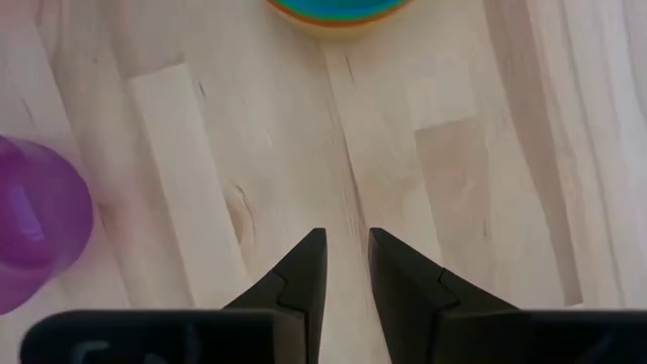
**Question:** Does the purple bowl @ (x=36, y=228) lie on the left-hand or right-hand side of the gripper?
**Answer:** left

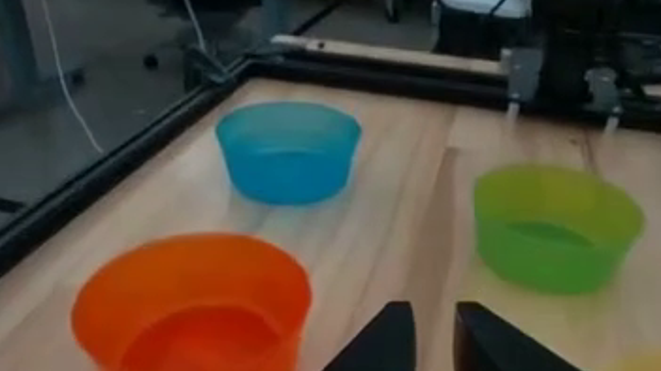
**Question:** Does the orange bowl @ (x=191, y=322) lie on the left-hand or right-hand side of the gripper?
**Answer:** left

